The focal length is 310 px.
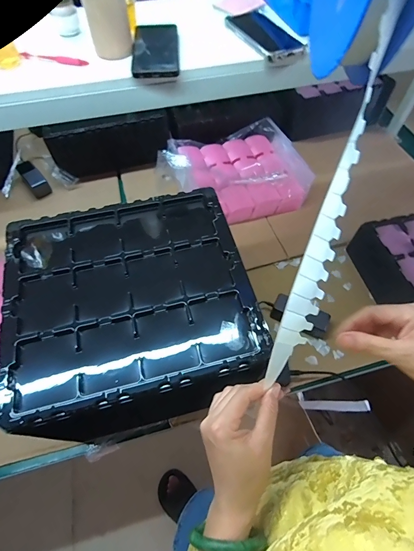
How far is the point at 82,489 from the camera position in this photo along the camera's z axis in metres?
1.266

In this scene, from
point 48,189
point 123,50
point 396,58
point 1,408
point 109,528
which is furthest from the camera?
point 109,528

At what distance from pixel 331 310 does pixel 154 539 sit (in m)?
1.342

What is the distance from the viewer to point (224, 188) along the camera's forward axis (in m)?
0.919

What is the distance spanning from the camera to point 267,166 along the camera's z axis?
3.301ft

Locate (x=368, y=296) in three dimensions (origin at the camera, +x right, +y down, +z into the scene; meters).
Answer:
(0.428, 0.056, 0.823)

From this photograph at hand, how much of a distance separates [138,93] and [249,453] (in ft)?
1.844

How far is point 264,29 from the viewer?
2.011ft

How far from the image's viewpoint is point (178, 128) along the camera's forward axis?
1.043 m

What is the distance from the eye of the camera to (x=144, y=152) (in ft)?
3.463

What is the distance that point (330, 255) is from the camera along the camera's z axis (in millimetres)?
271

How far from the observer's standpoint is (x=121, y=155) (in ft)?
3.445

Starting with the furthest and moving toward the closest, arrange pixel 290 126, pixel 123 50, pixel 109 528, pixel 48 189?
pixel 109 528, pixel 290 126, pixel 48 189, pixel 123 50

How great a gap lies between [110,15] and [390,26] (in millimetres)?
454

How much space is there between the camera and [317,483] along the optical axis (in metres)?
0.345

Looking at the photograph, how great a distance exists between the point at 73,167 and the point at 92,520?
1355 millimetres

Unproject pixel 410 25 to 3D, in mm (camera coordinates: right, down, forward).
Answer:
(143, -176, 219)

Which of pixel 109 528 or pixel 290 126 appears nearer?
pixel 290 126

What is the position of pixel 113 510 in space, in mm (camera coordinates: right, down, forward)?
(-400, 1006, 1326)

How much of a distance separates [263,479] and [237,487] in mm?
32

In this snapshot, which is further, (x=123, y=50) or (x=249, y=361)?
(x=123, y=50)

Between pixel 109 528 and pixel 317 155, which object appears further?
pixel 109 528

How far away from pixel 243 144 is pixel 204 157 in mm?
150
